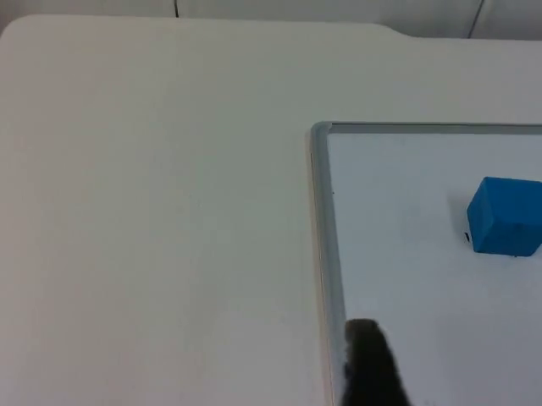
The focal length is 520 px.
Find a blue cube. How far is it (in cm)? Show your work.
Pixel: (505, 216)
Endpoints: (504, 178), (504, 254)
Size in the image = 254 - 178 = 76 px
Physical size: about 6.6 cm
Distance = focal length * physical size / size in the image = 520 * 6.6 / 76 = 45.2 cm
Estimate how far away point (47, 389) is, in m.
0.377
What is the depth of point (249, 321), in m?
0.417
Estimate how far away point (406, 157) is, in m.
0.534
